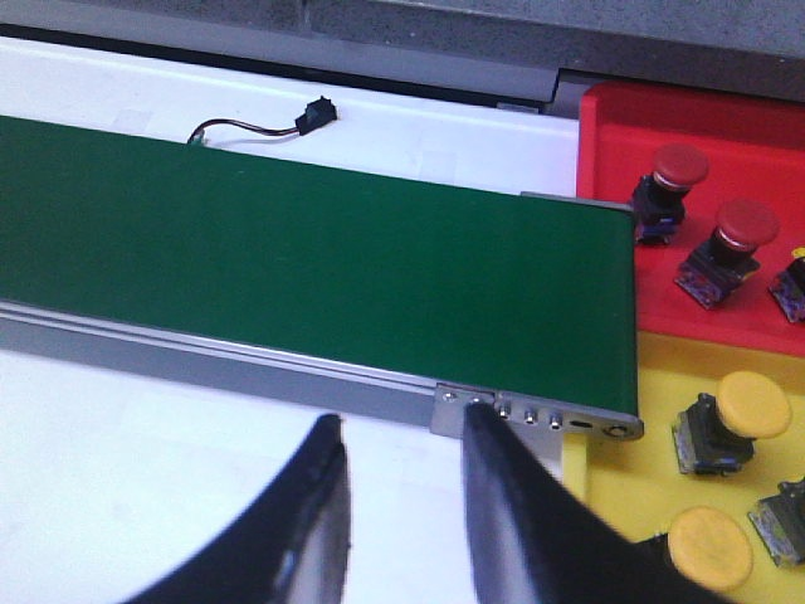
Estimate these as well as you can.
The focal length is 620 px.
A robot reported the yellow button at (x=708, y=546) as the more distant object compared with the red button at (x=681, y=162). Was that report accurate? no
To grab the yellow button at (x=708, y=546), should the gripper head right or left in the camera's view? right
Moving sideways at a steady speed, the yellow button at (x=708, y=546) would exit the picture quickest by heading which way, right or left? right
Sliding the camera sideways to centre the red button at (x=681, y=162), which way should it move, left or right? right
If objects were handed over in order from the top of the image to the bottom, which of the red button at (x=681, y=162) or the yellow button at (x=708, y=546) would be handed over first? the red button
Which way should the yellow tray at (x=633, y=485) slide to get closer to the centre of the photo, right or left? left
